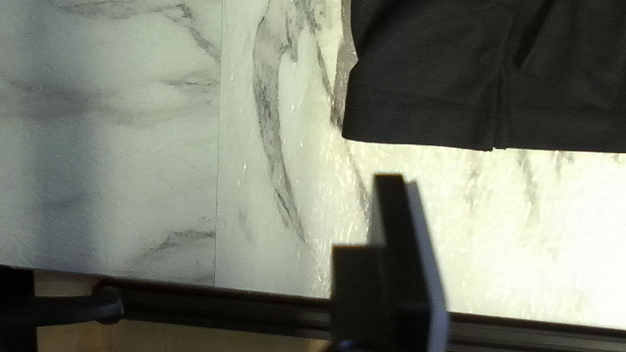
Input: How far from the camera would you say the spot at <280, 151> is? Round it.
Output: 54 centimetres or so.
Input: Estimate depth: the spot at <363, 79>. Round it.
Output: It's about 50 centimetres away.
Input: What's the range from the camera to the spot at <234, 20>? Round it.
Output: 52 centimetres or so.
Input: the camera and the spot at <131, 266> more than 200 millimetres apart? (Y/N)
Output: Y.
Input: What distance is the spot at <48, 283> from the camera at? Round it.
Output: Looks like 58 centimetres.
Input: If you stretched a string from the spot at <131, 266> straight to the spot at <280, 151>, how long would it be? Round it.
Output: Straight line: 13 centimetres.
